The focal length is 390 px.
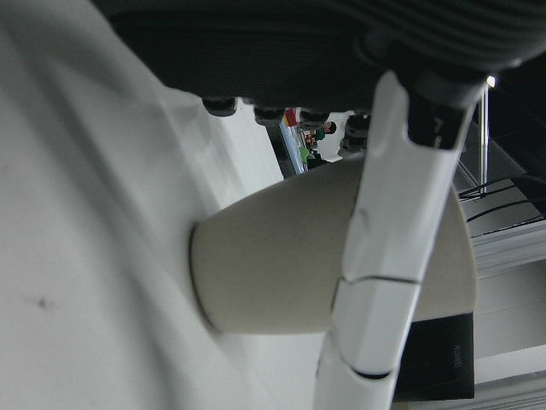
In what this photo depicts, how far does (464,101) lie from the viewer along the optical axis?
7.4 cm

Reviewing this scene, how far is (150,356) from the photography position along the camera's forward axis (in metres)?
0.12

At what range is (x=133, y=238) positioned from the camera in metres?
0.13

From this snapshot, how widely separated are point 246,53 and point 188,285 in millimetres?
106

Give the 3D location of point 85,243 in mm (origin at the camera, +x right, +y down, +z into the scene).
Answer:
(-50, 11, 105)

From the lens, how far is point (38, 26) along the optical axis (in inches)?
4.31

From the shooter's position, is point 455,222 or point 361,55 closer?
point 361,55

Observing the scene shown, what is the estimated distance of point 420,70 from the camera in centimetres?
7.3

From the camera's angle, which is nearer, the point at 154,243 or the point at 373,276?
the point at 373,276

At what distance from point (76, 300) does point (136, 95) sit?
94mm

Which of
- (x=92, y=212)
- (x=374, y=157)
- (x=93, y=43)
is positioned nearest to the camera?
(x=374, y=157)

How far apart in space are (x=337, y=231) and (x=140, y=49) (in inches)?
3.51

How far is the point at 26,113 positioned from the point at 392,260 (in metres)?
0.10

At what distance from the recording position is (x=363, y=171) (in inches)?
3.56

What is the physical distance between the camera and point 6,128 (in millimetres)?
89

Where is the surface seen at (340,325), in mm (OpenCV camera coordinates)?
(18, 32, 105)

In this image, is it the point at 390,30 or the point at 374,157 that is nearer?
the point at 390,30

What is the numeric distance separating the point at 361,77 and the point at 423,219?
1.34 inches

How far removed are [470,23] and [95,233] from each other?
0.332ft

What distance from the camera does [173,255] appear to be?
0.509 ft

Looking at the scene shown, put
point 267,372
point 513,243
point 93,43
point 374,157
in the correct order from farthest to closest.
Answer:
point 513,243 > point 267,372 > point 93,43 > point 374,157

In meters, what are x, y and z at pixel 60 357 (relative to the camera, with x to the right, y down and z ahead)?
(-0.047, 0.034, 0.087)

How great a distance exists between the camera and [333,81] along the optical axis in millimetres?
89
